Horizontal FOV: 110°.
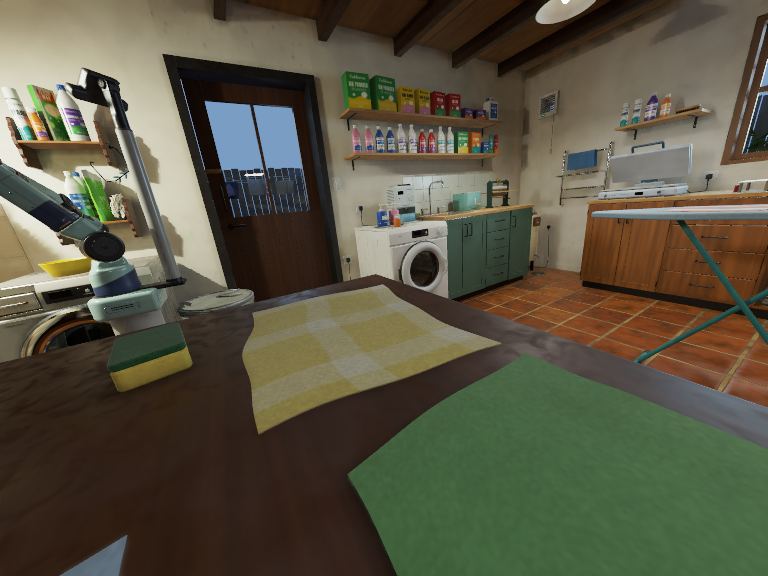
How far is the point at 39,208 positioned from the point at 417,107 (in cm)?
259.5

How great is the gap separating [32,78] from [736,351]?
4324mm

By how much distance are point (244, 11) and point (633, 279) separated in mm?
3783

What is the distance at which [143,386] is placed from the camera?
28.2 cm

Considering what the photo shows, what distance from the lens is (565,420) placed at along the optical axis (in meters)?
0.186

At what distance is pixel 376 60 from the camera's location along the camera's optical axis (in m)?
2.404

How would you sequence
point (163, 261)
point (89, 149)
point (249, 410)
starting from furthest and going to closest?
point (89, 149), point (163, 261), point (249, 410)

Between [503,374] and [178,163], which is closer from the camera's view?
[503,374]

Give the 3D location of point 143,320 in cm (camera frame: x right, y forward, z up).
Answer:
(-101.2, 113.5, -13.7)

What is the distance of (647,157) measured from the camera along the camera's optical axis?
7.700 feet

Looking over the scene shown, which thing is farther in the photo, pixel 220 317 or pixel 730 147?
pixel 730 147

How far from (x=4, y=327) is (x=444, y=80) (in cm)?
362.4

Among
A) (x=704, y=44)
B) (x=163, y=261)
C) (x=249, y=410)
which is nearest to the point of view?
(x=249, y=410)

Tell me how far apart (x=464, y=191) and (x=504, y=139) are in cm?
92.3

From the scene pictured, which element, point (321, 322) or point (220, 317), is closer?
point (321, 322)

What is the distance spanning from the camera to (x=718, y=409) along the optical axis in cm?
18.8

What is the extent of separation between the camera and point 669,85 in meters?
2.396

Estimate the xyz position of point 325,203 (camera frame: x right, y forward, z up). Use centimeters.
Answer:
(-52.7, 242.9, 76.1)

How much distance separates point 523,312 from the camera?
241.0 cm

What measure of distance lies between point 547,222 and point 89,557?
13.918 feet

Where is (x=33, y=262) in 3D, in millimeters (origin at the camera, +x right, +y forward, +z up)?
(-2108, 1622, 153)

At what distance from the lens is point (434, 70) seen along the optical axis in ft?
8.910

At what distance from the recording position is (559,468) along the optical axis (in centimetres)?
15.5
